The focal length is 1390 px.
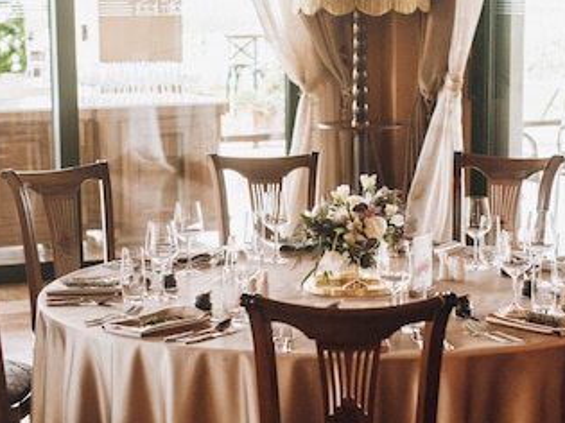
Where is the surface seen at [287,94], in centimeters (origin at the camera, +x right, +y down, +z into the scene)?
(3, -67, 793)

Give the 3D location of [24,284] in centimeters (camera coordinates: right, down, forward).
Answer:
(-145, 41, 783)

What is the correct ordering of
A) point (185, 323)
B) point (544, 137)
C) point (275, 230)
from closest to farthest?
point (185, 323), point (275, 230), point (544, 137)

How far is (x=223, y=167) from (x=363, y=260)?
1605 millimetres

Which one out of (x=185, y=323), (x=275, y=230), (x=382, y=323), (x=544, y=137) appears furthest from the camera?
(x=544, y=137)

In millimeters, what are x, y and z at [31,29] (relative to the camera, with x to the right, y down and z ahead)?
(-1362, -987, 7626)

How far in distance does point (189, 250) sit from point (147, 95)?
362 cm

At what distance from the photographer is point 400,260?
437 cm

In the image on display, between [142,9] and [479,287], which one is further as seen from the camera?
[142,9]

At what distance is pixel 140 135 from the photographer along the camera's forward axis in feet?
25.6

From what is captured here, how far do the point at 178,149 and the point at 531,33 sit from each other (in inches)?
82.7

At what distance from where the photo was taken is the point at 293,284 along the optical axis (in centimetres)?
407

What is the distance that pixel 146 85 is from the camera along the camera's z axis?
25.3 feet

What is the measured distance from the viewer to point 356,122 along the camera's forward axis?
7.22 metres

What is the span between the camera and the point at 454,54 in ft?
23.7

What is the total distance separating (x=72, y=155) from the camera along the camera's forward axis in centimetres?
769

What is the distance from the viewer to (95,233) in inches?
316

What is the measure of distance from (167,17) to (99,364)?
4.33m

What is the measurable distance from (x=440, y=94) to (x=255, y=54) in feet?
3.68

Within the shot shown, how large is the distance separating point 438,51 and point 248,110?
3.87 feet

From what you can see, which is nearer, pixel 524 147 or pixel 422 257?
pixel 422 257

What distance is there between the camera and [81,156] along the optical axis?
776 cm

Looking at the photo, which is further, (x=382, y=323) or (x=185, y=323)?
(x=185, y=323)
